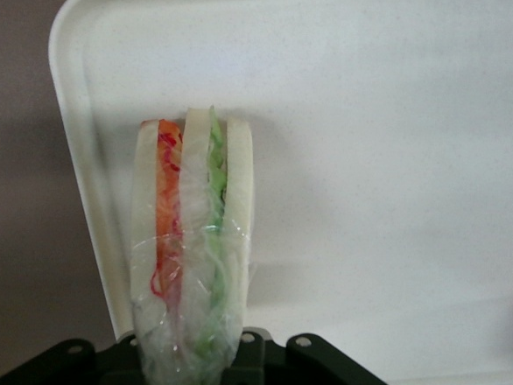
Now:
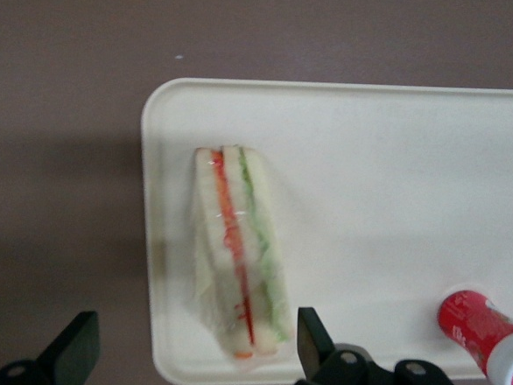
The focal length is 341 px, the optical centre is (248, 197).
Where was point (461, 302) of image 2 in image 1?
out of view
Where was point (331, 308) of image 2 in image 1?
[376, 318]
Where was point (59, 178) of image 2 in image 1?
out of view
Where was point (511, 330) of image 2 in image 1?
out of view
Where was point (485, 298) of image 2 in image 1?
out of view
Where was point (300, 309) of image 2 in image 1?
on the gripper
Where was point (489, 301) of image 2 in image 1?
out of view
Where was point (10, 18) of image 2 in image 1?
out of view
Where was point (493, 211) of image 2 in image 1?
out of view
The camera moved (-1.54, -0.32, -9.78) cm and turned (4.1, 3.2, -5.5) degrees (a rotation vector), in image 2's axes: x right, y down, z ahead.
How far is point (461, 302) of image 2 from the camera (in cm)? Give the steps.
Match in image 1: out of view, so can't triangulate
Depth: about 30.4 cm
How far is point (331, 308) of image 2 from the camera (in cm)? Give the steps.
Match in image 1: (376, 318)
Lens distortion: small
Corrected for the turn = (376, 318) rotated by (-4.1, -3.2, 5.5) degrees = (345, 355)
Shift in y = 355 - 308 = 47 px
Pixels from centre = 355 - 197 = 158 px
Depth = (focal length * move down - pixels from centre * move ahead) / shift = (341 * (-0.32) - 158 * (-9.78)) / 47 = (-109.12 - (-1545.24)) / 47 = 1436.12 / 47 = 30.6 cm
